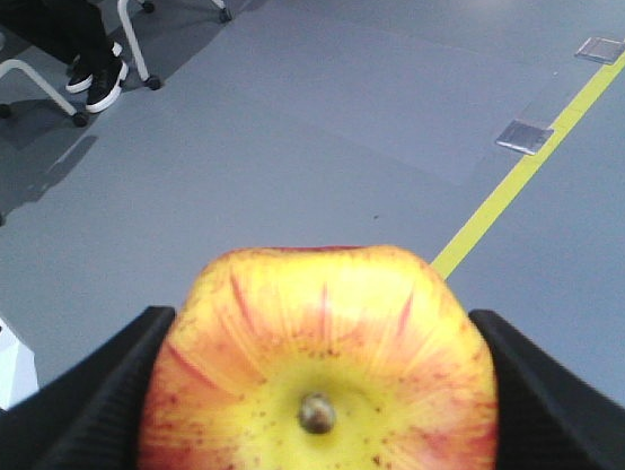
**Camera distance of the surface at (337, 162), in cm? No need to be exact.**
173cm

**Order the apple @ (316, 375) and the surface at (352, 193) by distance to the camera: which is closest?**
The apple @ (316, 375)

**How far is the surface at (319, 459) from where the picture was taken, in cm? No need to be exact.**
10cm

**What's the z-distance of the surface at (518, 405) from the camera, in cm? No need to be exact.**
9cm

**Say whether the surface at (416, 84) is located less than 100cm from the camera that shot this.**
No

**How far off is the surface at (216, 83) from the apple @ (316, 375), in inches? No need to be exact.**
88in

